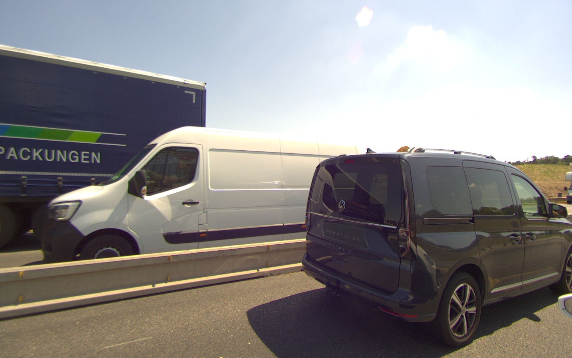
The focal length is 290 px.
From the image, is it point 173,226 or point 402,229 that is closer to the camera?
point 402,229

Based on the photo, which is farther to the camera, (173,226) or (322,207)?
(173,226)

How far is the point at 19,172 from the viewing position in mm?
6025

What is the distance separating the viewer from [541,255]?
145 inches

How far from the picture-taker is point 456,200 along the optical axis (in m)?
2.84

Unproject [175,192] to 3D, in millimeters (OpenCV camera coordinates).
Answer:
(-1832, 176, 4751)

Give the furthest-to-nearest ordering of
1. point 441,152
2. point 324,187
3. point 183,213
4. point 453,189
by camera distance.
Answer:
point 183,213 → point 441,152 → point 453,189 → point 324,187

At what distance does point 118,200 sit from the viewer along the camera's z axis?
4677 mm

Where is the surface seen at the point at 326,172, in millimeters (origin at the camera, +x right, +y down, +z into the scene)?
(279, -60, 2142)

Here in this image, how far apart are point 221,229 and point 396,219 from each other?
3474 mm

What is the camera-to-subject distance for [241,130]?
556 cm

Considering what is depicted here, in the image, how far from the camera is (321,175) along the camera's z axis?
2131mm

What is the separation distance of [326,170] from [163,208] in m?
3.39

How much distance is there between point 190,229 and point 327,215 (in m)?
3.42

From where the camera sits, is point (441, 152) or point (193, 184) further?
point (193, 184)

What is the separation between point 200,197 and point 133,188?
127cm

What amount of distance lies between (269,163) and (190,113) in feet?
10.8

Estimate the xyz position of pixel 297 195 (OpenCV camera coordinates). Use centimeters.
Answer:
(7, 10, 216)

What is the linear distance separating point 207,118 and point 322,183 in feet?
21.7

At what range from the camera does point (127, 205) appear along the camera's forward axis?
4799 mm

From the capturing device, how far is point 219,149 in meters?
5.13

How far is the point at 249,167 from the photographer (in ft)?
17.4

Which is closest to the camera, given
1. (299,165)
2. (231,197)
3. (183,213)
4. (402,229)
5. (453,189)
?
(299,165)
